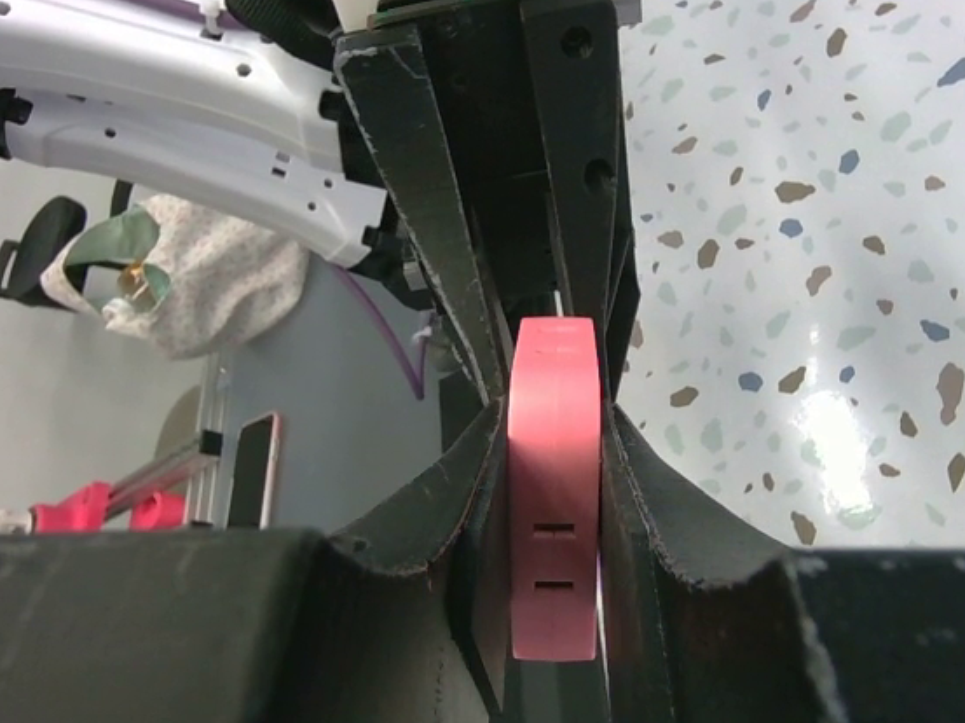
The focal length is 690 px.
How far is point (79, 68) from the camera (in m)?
0.292
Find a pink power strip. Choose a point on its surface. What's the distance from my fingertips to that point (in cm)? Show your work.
Where the fingertips would meet: at (555, 416), depth ≈ 14.9 cm
Pink power strip: at (554, 385), depth ≈ 12.4 cm
Ahead = object depth − fingertip depth = 12.4 − 14.9 = -2.5 cm
Right of the fingertips ≈ 0.0 cm
Down from the fingertips ≈ -0.9 cm
Total distance = √(ahead² + right² + down²) = √((-2.5)² + 0.0² + (-0.9)²) = 2.7 cm
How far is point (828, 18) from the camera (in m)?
0.459
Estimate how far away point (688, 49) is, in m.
0.533
